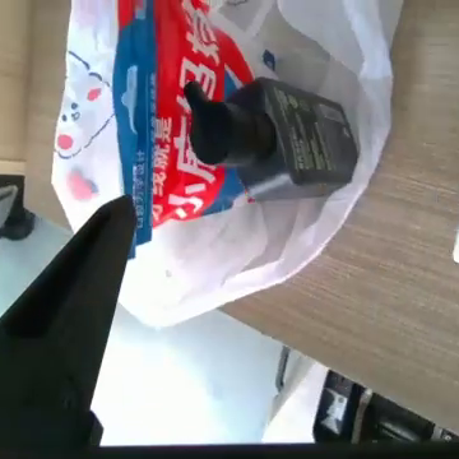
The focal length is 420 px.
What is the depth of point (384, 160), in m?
0.28
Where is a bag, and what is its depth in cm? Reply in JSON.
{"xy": [223, 244], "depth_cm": 33.8}
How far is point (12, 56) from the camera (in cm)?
53.9
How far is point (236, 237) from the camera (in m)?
0.34
